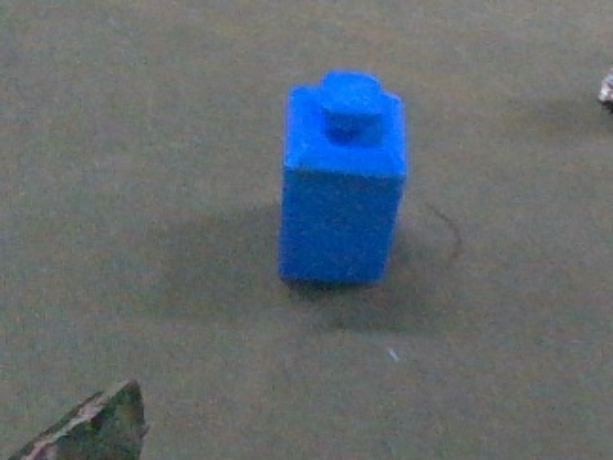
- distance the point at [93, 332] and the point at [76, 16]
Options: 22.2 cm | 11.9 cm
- 22.2 cm
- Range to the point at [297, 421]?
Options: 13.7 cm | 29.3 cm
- 29.3 cm
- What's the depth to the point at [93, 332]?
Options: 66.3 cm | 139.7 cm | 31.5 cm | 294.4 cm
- 31.5 cm
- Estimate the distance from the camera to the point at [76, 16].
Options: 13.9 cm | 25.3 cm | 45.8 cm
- 45.8 cm
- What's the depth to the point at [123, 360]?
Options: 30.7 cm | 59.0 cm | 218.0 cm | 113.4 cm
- 30.7 cm
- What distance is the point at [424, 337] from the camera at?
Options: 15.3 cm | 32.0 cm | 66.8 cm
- 32.0 cm
